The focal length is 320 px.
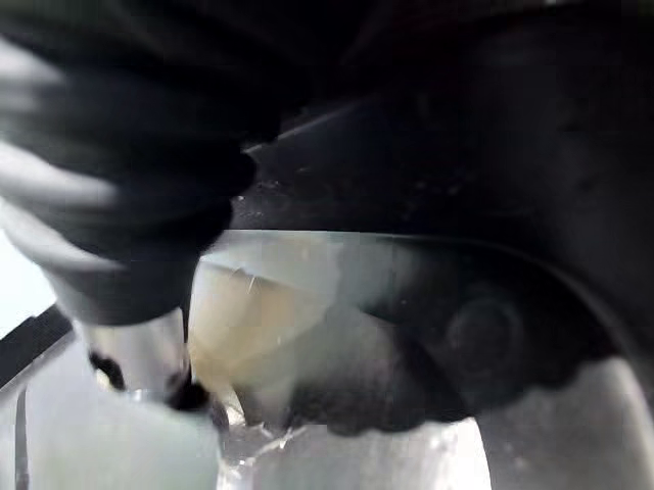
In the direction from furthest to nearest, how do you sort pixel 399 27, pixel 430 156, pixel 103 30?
1. pixel 430 156
2. pixel 399 27
3. pixel 103 30

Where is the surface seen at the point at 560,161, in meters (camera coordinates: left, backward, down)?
(-0.060, -0.078, -0.024)

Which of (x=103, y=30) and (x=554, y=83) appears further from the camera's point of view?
(x=554, y=83)

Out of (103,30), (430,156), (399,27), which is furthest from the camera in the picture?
(430,156)

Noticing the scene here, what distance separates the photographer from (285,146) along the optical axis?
0.103 metres

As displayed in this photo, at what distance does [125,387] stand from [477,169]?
126mm

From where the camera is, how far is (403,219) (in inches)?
5.18

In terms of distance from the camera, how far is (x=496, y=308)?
10.7cm

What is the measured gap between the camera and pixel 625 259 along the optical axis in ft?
0.254

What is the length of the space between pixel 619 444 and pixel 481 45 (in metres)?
0.095

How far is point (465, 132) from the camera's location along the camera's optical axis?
0.084 m

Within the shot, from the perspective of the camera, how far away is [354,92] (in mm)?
79

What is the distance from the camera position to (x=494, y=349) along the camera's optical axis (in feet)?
0.301

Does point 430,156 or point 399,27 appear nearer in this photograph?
point 399,27

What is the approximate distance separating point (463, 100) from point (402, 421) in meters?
0.089

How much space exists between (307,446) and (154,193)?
9.2cm

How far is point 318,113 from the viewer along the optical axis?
3.02 inches

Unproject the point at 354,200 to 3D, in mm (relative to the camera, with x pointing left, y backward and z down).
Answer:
(-16, -123, -23)

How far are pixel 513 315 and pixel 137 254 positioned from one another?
0.108m

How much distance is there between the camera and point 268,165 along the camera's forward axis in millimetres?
108

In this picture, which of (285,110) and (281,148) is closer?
(285,110)

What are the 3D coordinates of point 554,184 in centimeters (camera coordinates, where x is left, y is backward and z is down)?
(-6.1, -8.1, -2.0)
